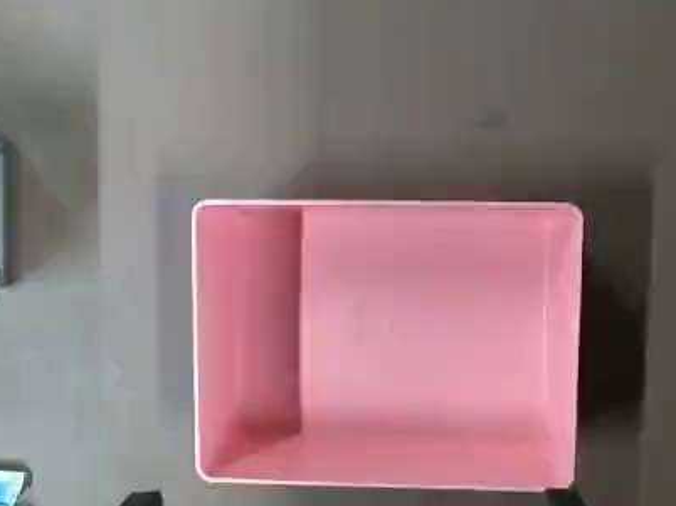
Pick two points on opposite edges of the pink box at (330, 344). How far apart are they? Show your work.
Real size ~ 27.9 cm
Endpoints: (194, 343), (579, 347)
Size in the image = sqrt((579 - 194)**2 + (347 - 343)**2) = 385 px
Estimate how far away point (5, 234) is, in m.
0.559
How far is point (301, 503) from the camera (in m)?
0.572
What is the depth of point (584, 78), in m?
0.527
